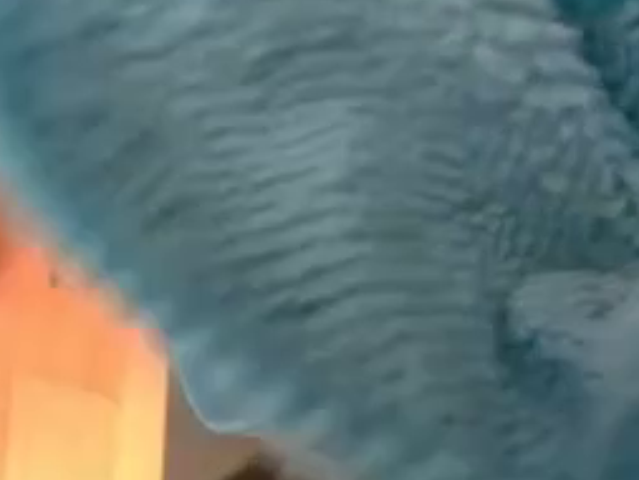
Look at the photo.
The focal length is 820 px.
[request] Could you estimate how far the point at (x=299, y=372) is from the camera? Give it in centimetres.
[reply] 6.9 cm
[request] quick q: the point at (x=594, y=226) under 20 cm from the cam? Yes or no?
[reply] yes
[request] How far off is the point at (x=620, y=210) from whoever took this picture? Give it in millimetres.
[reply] 81 mm
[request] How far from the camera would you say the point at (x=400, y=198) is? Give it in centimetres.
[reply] 7.5 cm
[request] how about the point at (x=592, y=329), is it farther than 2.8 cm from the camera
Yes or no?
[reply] yes
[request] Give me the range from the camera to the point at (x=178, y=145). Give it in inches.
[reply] 3.0 in
